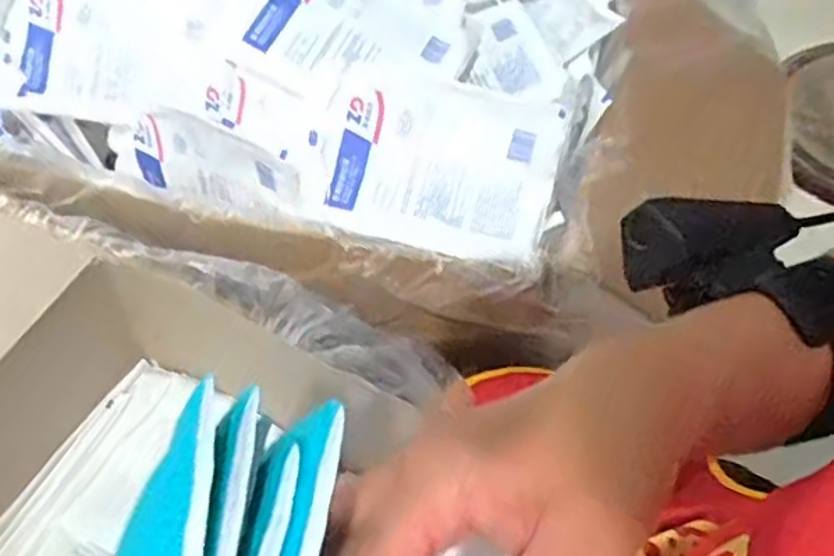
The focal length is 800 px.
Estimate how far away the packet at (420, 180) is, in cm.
59.4
